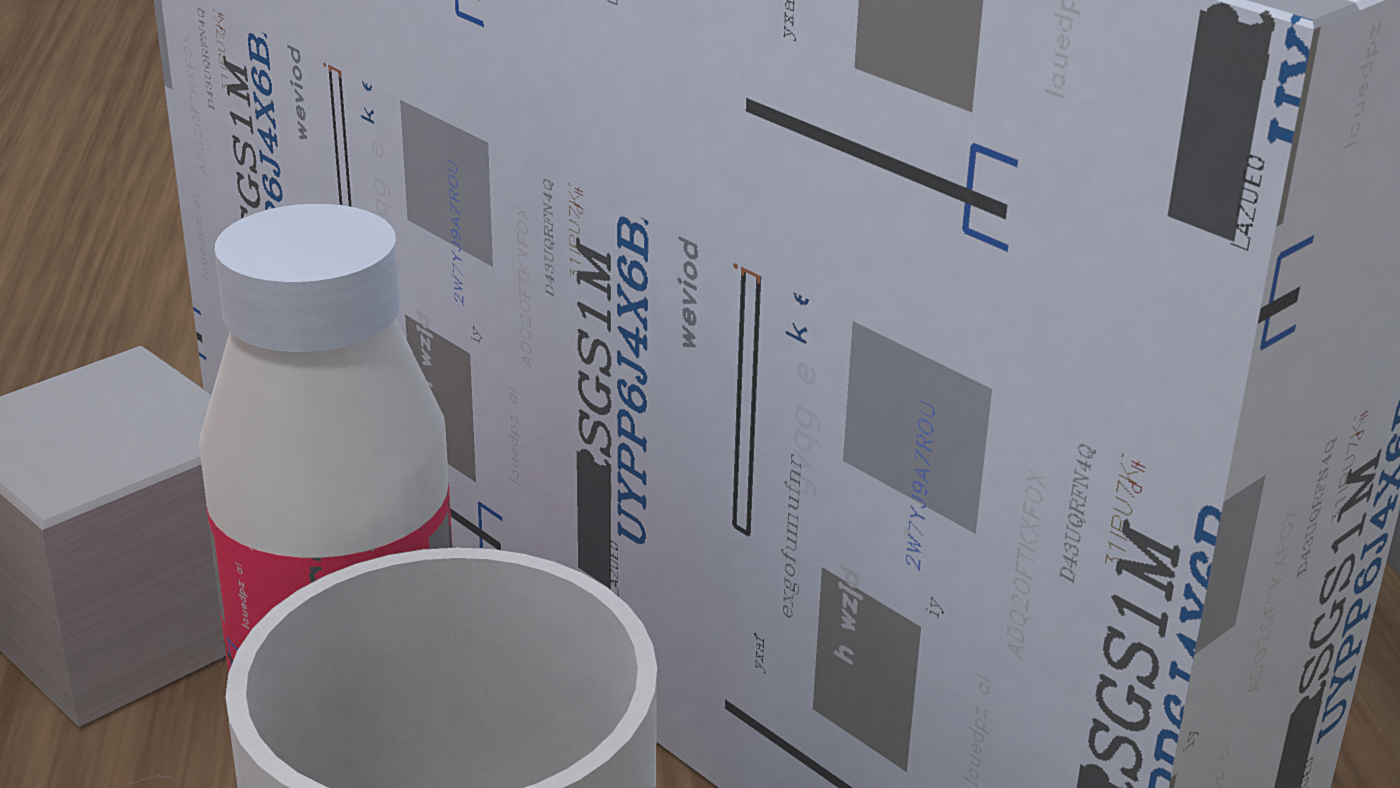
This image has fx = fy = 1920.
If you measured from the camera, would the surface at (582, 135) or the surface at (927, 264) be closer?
That would be the surface at (927, 264).
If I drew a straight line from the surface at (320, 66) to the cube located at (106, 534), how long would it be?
Roughly 10.7cm in a straight line.
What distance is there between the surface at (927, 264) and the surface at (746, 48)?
About 4.7cm.
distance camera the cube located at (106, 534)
It's roughly 38.6cm from the lens.
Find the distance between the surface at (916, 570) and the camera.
Somewhere near 32.0cm.
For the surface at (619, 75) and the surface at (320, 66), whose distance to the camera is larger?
Looks like the surface at (320, 66).
